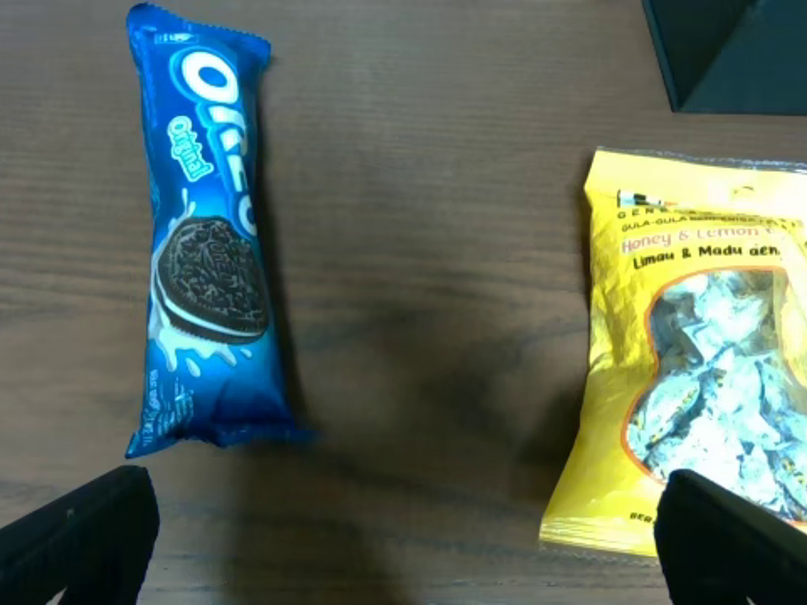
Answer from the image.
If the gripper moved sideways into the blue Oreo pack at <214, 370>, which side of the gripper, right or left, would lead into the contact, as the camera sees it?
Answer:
left
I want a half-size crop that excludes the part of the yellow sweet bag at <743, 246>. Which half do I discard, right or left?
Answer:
right
